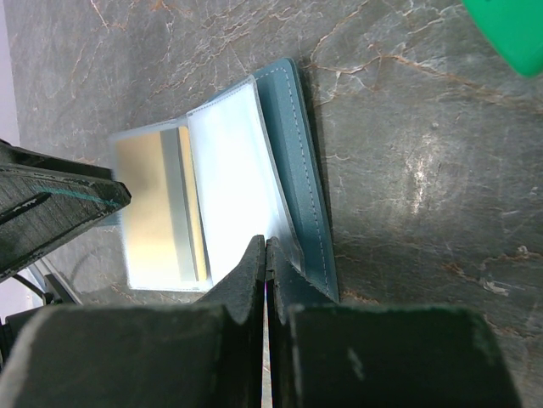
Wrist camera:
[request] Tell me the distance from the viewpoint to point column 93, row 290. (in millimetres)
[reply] That's 367 millimetres.
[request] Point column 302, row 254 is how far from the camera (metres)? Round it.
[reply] Looks like 0.14 metres.
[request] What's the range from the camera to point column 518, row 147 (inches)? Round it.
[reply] I'd estimate 4 inches.
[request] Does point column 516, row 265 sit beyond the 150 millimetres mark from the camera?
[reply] No.
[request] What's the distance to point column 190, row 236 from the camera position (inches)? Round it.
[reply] Its depth is about 7 inches.
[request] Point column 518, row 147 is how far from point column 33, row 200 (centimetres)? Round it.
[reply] Best guess: 19 centimetres.
